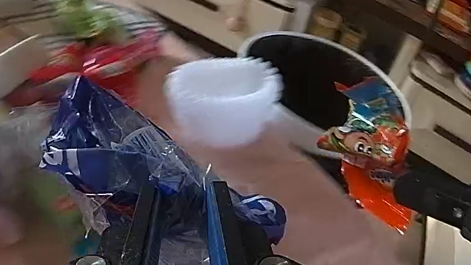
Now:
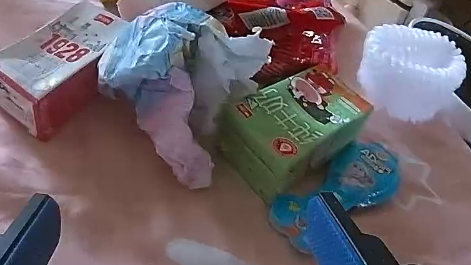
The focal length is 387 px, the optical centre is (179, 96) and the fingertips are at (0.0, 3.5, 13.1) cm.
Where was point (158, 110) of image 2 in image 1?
out of view
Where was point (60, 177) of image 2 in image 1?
out of view
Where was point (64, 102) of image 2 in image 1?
out of view
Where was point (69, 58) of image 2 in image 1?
out of view
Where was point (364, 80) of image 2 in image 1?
[178, 117]
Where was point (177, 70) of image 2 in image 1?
out of view
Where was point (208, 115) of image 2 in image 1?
[5, 184]
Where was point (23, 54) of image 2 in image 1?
out of view
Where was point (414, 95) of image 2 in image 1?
[229, 124]
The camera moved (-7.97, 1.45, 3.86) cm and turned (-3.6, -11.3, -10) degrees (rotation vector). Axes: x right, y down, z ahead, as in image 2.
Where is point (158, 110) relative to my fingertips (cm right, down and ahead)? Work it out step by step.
Same point in image 1: out of view, so can't triangulate
Estimated depth ≈ 18.1 cm
Right of the camera = (x − centre x) × depth ÷ focal length = (158 − 179) × 18.1 ÷ 387 = -1.0 cm
Down from the camera = (y − centre y) × depth ÷ focal length = (110 − 96) × 18.1 ÷ 387 = 0.7 cm
Offset = (right, down, depth) − fingertips = (-1.0, 0.7, 18.1) − (0.0, 3.5, 13.1) = (-1.0, -2.8, 5.0) cm
Between the fingers? no
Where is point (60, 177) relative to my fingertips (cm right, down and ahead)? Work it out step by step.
Same point in image 1: out of view, so can't triangulate
Estimated depth ≈ 18.0 cm
Right of the camera ≈ -5.8 cm
Down from the camera ≈ 4.0 cm
Offset = (right, down, depth) − fingertips = (-5.8, 4.0, 18.0) − (0.0, 3.5, 13.1) = (-5.8, 0.5, 4.9) cm
Between the fingers? no
